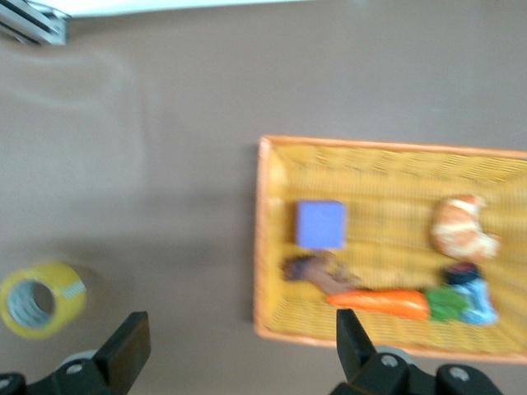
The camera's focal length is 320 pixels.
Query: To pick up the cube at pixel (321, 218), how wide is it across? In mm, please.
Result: 66 mm
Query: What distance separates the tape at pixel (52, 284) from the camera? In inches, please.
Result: 18.9 in
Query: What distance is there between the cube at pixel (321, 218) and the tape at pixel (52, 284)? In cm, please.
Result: 41.6 cm
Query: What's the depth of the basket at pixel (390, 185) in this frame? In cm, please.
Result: 48.3 cm
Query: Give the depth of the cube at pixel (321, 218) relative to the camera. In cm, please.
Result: 43.2 cm
